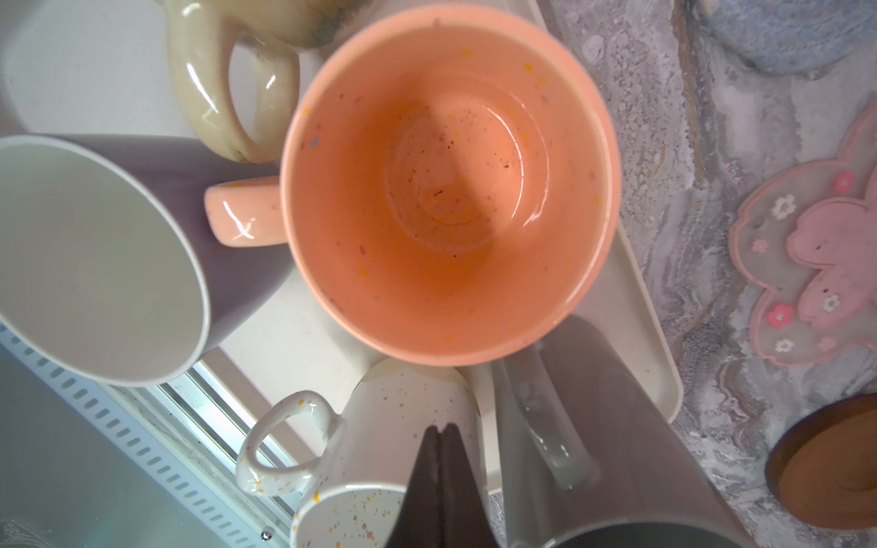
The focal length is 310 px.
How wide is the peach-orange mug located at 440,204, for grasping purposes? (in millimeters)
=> 87 millimeters
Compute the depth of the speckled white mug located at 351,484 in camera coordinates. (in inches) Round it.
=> 5 inches
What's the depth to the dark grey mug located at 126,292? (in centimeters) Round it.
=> 14 centimeters
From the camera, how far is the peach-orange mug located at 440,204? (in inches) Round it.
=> 7 inches
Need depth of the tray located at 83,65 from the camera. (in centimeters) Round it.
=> 16 centimeters
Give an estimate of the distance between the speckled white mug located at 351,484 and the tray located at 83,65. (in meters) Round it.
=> 0.24 meters
